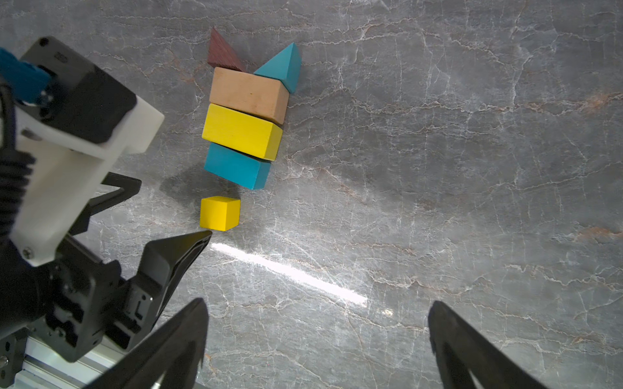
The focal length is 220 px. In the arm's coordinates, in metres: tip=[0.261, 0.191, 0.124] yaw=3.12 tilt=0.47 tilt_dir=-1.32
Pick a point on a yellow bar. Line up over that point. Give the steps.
Yellow bar: at (241, 132)
Where the gripper would land: (333, 244)
Error right in the picture ≈ -0.077 m
Error up in the picture ≈ 0.094 m
Picture right, in the arm's axes = (cos(yaw), sin(yaw)) = (cos(3.12), sin(3.12)) = (-1.000, 0.022)
Picture up, in the arm's axes = (-sin(yaw), cos(yaw)) = (-0.022, -1.000)
Move = error right × picture right + error up × picture up = -0.077 × (-1.000, 0.022) + 0.094 × (-0.022, -1.000) = (0.075, -0.096) m
Goal = tip + move = (0.261, 0.191) + (0.075, -0.096) = (0.336, 0.095) m
Distance to move = √(0.075² + (-0.096)²) = 0.122 m
Lined up before the move (within 0.02 m)? 0.122 ≥ 0.02, so no
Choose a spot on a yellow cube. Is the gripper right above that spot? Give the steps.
Yellow cube: at (218, 213)
Where the gripper would land: (333, 244)
Error right in the picture ≈ -0.103 m
Error up in the picture ≈ 0.028 m
Picture right, in the arm's axes = (cos(yaw), sin(yaw)) = (cos(3.12), sin(3.12)) = (-1.000, 0.022)
Picture up, in the arm's axes = (-sin(yaw), cos(yaw)) = (-0.022, -1.000)
Move = error right × picture right + error up × picture up = -0.103 × (-1.000, 0.022) + 0.028 × (-0.022, -1.000) = (0.102, -0.030) m
Goal = tip + move = (0.261, 0.191) + (0.102, -0.030) = (0.363, 0.161) m
Distance to move = √(0.102² + (-0.030)²) = 0.106 m
Lined up (within 0.02 m)? 0.106 ≥ 0.02, so no
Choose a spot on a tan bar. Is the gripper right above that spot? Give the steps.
Tan bar: at (248, 94)
Where the gripper would land: (333, 244)
Error right in the picture ≈ -0.072 m
Error up in the picture ≈ 0.124 m
Picture right, in the arm's axes = (cos(yaw), sin(yaw)) = (cos(3.12), sin(3.12)) = (-1.000, 0.022)
Picture up, in the arm's axes = (-sin(yaw), cos(yaw)) = (-0.022, -1.000)
Move = error right × picture right + error up × picture up = -0.072 × (-1.000, 0.022) + 0.124 × (-0.022, -1.000) = (0.069, -0.126) m
Goal = tip + move = (0.261, 0.191) + (0.069, -0.126) = (0.330, 0.065) m
Distance to move = √(0.069² + (-0.126)²) = 0.144 m
Lined up (within 0.02 m)? 0.144 ≥ 0.02, so no
